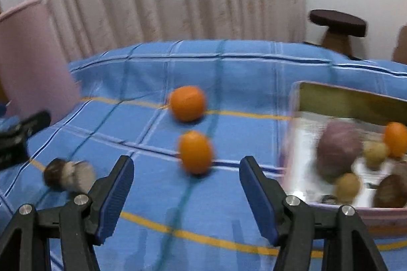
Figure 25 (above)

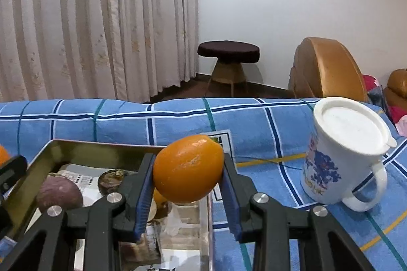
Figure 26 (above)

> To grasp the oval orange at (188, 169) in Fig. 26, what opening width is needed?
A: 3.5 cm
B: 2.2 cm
A
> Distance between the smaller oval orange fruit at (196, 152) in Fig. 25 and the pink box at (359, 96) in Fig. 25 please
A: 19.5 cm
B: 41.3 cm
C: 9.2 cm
A
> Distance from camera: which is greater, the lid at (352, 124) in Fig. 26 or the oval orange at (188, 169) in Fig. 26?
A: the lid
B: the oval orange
A
